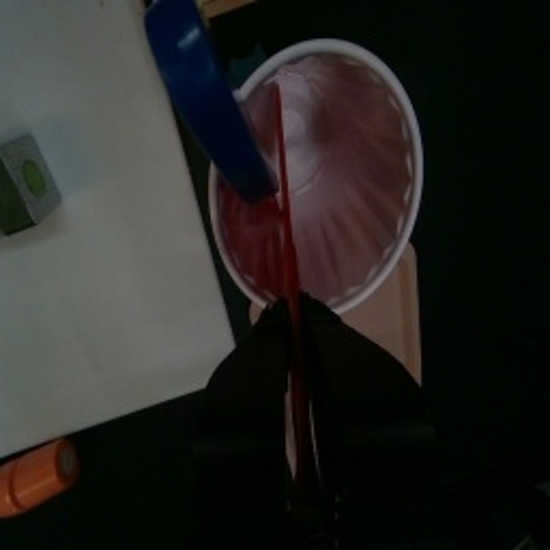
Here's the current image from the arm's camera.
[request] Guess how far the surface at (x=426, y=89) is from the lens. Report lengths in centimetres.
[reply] 26.1 centimeters
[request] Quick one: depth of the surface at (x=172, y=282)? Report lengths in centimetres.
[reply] 29.3 centimeters
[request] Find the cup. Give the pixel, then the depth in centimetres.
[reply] (x=344, y=172), 23.5 centimeters
